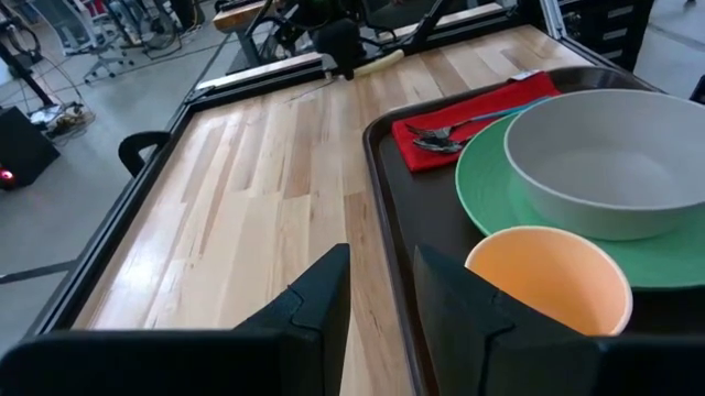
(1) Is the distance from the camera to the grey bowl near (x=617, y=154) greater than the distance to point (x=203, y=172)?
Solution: nope
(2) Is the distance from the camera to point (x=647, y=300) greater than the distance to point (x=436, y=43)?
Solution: nope
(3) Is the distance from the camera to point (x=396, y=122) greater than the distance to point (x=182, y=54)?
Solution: nope
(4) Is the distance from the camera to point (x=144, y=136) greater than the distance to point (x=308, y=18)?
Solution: yep
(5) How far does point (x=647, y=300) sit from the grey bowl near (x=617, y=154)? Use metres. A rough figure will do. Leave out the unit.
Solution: 0.16
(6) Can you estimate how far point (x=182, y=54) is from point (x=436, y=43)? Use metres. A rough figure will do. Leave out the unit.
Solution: 4.80
